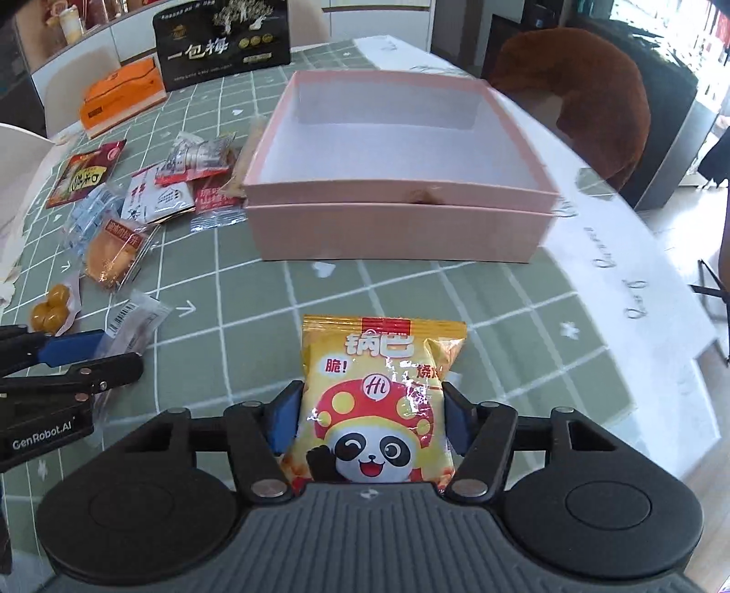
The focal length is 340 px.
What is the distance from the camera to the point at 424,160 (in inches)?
11.95

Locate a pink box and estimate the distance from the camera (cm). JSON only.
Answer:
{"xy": [401, 219], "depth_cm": 20.6}

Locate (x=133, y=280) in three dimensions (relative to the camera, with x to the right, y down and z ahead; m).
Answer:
(-0.192, -0.023, 0.230)

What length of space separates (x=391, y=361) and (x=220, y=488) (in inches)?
3.22

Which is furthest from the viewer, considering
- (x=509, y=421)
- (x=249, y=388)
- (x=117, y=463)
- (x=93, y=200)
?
(x=93, y=200)

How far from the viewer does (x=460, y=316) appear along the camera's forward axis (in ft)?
0.71

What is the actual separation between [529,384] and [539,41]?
3.411 ft

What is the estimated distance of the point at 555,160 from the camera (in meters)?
0.31

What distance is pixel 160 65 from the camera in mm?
404

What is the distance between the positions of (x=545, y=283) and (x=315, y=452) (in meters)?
0.21

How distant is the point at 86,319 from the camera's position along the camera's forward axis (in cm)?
20.9

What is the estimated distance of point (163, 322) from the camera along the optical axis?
210 millimetres

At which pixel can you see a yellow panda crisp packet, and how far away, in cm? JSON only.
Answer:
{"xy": [376, 401], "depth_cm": 11.5}

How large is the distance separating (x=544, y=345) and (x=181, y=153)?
1.113ft

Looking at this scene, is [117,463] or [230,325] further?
[230,325]

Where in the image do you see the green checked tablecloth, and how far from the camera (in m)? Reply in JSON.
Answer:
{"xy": [456, 296], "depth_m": 0.223}

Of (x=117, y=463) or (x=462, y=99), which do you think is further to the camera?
(x=462, y=99)

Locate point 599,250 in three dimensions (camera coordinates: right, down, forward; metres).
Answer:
(0.209, -0.052, 0.253)

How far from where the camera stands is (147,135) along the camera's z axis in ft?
1.17

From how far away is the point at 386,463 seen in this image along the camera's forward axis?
0.340 feet
